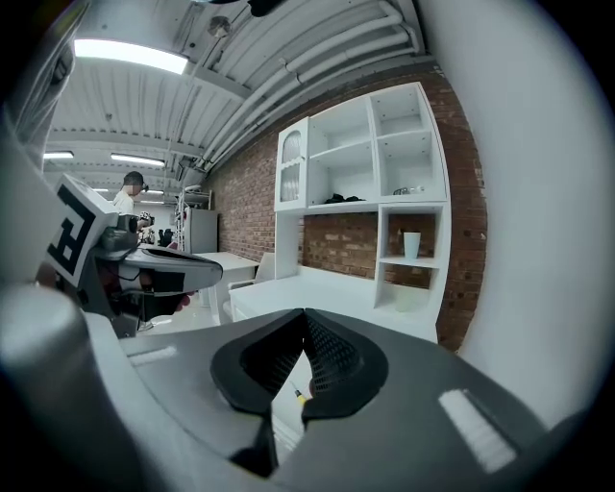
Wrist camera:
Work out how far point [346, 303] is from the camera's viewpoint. About 712 millimetres.
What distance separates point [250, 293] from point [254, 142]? Estimated: 2093 millimetres.
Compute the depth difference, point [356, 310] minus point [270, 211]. Just about -948 millimetres.
